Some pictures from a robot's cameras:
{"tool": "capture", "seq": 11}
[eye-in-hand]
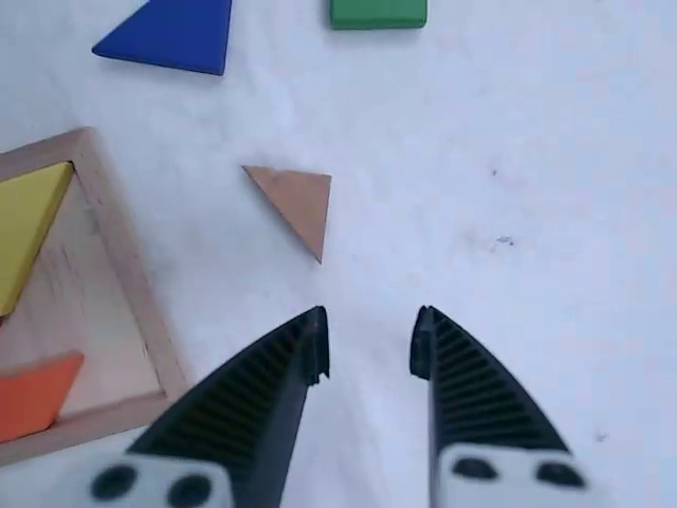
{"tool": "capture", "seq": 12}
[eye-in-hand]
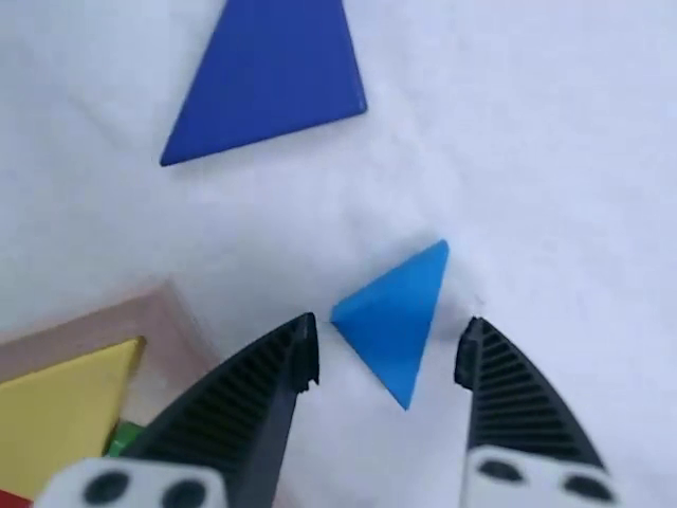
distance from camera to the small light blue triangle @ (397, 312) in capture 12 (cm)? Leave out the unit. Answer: 12.9
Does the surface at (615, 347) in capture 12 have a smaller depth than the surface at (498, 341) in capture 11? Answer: yes
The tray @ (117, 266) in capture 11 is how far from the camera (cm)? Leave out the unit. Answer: 19.8
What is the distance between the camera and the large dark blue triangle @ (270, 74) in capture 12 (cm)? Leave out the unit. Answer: 11.0
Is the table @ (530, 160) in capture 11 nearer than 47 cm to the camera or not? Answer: yes
